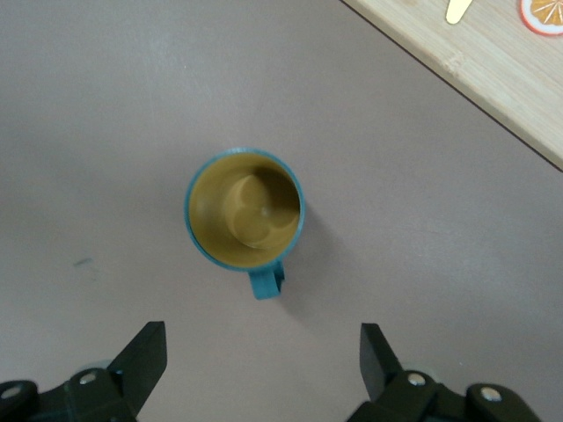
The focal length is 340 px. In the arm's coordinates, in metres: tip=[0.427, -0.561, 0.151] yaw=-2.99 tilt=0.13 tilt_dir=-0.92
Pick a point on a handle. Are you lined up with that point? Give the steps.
Handle: pixel (266, 280)
Spot straight below the gripper: (284, 285)
Gap right in the picture ≈ -0.007 m
Gap up in the picture ≈ 0.017 m
Picture right, in the arm's axes = (cos(yaw), sin(yaw)) = (cos(-2.99), sin(-2.99)) = (-0.989, -0.151)
Picture up, in the arm's axes = (-sin(yaw), cos(yaw)) = (0.151, -0.989)
Move = gap right * picture right + gap up * picture up = -0.007 * (-0.989, -0.151) + 0.017 * (0.151, -0.989) = (0.009, -0.016) m
Target = tip + move = (0.427, -0.561) + (0.009, -0.016) = (0.436, -0.577) m
Distance to move = sqrt(0.009^2 + (-0.016)^2) = 0.018 m
Lined up (within 0.02 m)? 0.018 < 0.02, so yes
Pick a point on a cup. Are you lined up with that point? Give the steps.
Cup: pixel (244, 201)
Spot straight below the gripper: (284, 285)
Gap right in the picture ≈ -0.036 m
Gap up in the picture ≈ 0.079 m
Picture right, in the arm's axes = (cos(yaw), sin(yaw)) = (cos(-2.99), sin(-2.99)) = (-0.989, -0.151)
Picture up, in the arm's axes = (-sin(yaw), cos(yaw)) = (0.151, -0.989)
Move = gap right * picture right + gap up * picture up = -0.036 * (-0.989, -0.151) + 0.079 * (0.151, -0.989) = (0.048, -0.073) m
Target = tip + move = (0.427, -0.561) + (0.048, -0.073) = (0.475, -0.634) m
Distance to move = sqrt(0.048^2 + (-0.073)^2) = 0.087 m
Lined up (within 0.02 m)? 0.087 >= 0.02, so no
